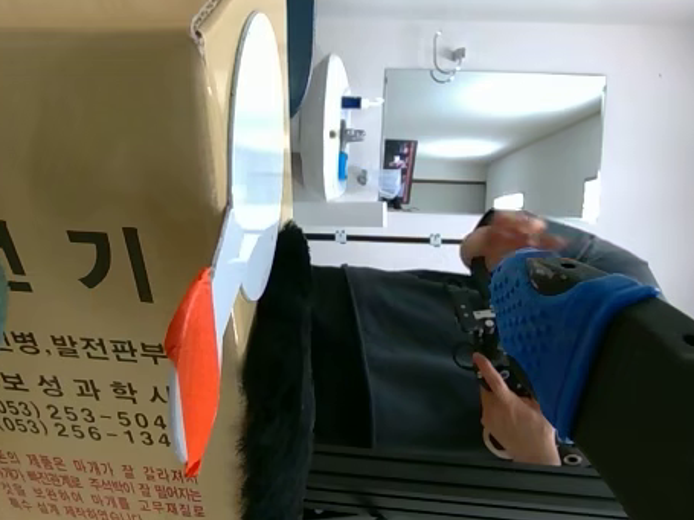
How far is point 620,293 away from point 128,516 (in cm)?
16.3

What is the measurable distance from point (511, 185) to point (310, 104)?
3.451ft

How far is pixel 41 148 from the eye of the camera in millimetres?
103

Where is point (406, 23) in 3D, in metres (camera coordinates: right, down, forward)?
(0.237, -0.952, 2.410)

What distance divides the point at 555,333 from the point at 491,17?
2.512 meters

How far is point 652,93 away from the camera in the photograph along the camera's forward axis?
235.3cm

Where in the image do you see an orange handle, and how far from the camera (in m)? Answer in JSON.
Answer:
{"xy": [194, 374], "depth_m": 0.090}

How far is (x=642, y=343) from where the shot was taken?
8.1 centimetres

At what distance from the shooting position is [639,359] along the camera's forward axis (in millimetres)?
81

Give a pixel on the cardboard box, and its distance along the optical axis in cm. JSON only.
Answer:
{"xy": [37, 119], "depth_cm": 9.9}

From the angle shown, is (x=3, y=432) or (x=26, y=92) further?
(x=3, y=432)

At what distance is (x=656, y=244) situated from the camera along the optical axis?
2.386m

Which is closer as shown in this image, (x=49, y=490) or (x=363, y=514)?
(x=49, y=490)

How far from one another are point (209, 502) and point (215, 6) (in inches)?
5.23

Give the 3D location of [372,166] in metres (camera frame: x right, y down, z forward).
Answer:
(0.103, -0.380, 2.450)

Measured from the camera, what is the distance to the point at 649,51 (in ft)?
7.690

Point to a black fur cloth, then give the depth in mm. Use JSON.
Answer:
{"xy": [279, 394], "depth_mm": 151}

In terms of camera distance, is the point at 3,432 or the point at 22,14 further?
the point at 3,432

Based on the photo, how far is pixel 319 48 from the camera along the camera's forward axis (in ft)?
8.007

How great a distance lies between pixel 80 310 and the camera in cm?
12.8
